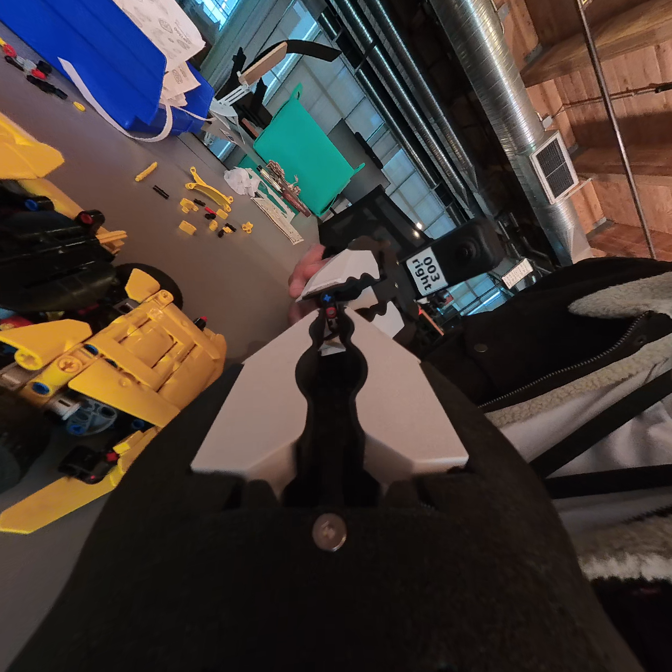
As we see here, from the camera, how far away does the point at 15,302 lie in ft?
0.310

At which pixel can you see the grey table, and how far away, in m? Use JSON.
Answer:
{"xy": [225, 268], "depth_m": 0.326}

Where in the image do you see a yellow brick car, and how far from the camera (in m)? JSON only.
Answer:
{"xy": [120, 363], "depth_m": 0.110}

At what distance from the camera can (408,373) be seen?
9.1cm

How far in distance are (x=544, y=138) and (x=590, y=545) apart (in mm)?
4313

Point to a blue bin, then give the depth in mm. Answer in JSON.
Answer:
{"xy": [109, 61], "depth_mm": 324}

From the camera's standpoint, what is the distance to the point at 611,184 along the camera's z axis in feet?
11.615

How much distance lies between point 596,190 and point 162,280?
18.035 ft

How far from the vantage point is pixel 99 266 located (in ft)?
0.429

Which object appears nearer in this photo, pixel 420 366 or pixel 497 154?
pixel 420 366

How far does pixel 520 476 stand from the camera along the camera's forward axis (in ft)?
0.206

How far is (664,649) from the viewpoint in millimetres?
151

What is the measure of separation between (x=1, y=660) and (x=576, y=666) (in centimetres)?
14.0

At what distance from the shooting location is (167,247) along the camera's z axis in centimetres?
26.6

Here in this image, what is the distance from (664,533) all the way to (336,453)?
0.212 meters

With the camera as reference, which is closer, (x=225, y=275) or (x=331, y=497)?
(x=331, y=497)

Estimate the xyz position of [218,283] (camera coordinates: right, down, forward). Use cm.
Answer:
(-12.2, -5.5, 29.2)

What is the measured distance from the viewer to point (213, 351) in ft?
0.520

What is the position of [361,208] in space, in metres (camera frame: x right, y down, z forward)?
(0.123, -0.628, 1.385)

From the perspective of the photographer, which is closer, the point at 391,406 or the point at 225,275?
the point at 391,406
